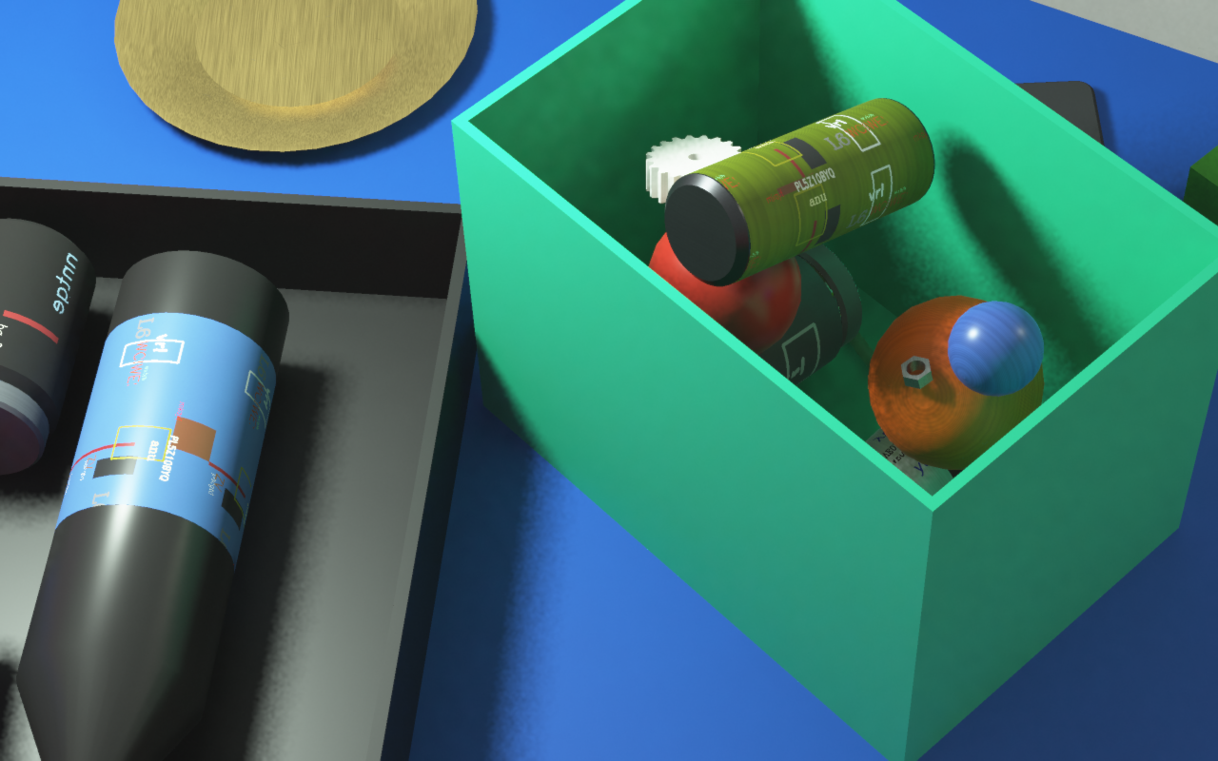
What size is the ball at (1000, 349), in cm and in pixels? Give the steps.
True span ~ 4.2 cm
Endpoints: (948, 349), (1043, 349)
Span in the image = 1043 - 948 = 95 px
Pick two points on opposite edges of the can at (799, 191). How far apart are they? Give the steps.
True span ~ 5.2 cm
Endpoints: (776, 138), (822, 242)
Span in the image = sqrt((822 - 776)**2 + (242 - 138)**2) = 114 px
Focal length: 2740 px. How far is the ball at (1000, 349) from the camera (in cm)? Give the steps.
Depth = focal length * true span / span in the image = 2740 * 4.2 / 95 = 121.1 cm
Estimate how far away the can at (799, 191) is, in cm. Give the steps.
Depth = focal length * true span / span in the image = 2740 * 5.2 / 114 = 125.0 cm
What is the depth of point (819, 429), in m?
1.15
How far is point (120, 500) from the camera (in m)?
1.29
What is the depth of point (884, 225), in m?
1.41
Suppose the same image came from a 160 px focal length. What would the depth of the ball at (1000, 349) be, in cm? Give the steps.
Depth = focal length * true span / span in the image = 160 * 4.2 / 95 = 7.1 cm
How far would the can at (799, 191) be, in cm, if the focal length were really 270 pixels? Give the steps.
Depth = focal length * true span / span in the image = 270 * 5.2 / 114 = 12.3 cm
